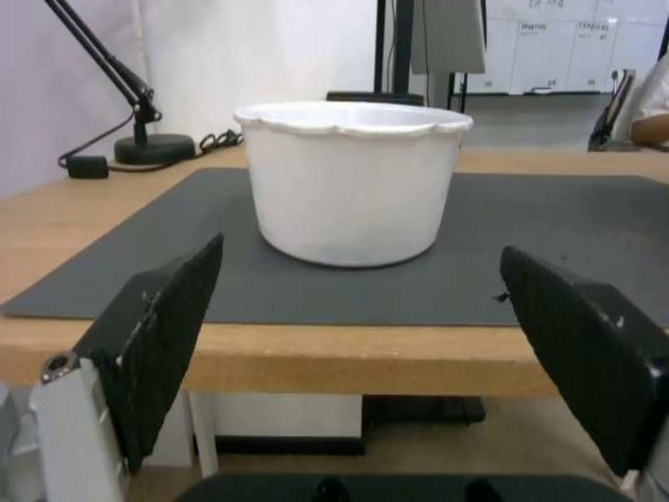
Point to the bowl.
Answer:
[355,182]

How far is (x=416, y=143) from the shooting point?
27.1 centimetres

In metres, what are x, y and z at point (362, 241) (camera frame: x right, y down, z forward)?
(0.024, -0.007, 0.296)

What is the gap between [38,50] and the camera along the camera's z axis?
2.535 ft

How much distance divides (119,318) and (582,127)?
3.769 meters

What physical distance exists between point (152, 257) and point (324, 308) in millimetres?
177

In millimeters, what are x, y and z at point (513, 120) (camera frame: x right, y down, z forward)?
(1582, -873, 2966)

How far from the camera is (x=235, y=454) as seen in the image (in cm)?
115.8

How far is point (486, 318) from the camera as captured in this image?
246 millimetres

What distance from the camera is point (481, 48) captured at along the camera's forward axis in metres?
1.656

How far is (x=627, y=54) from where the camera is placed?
2722 mm

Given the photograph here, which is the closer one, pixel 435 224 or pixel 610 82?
pixel 435 224

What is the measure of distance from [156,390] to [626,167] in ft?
2.870

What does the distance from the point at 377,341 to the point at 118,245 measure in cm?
28.0

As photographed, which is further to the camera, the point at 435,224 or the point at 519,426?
the point at 519,426

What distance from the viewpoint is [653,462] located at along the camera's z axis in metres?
0.067

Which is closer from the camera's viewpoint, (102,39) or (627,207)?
(627,207)

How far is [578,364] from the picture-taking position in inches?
3.37
